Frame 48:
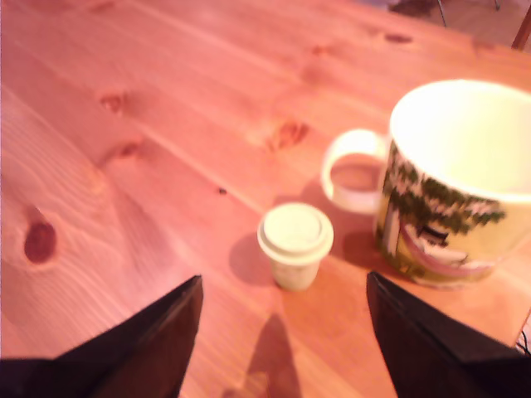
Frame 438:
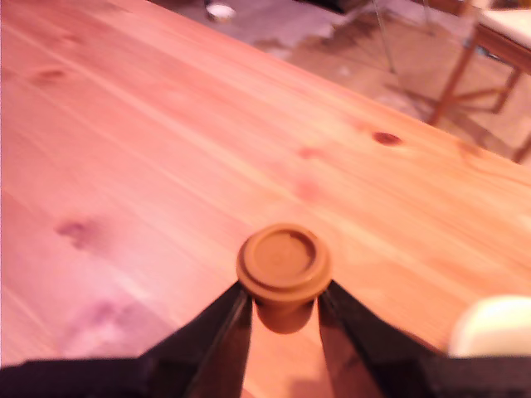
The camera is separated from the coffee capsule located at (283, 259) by 11 cm.
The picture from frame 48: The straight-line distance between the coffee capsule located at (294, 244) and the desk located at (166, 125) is 18 cm.
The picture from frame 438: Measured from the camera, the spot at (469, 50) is 134 cm away.
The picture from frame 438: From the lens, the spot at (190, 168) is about 32 cm away.
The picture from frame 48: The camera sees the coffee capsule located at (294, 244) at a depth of 17 cm.
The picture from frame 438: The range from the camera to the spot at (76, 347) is 22 cm.
